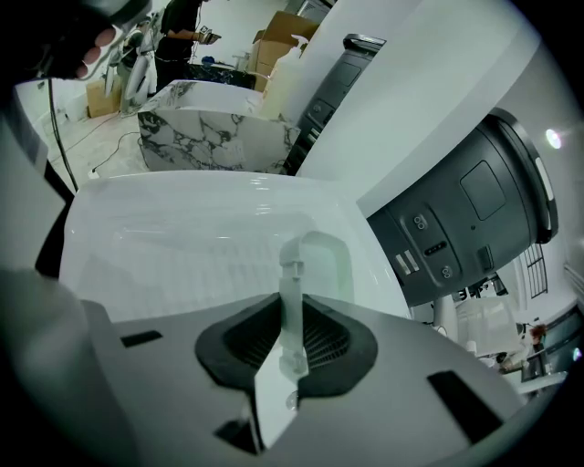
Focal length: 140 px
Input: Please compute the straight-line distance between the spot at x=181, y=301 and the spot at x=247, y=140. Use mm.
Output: approx 423 millimetres
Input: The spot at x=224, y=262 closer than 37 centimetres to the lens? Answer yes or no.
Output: Yes
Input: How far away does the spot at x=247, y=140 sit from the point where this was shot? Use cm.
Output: 36.1 centimetres.
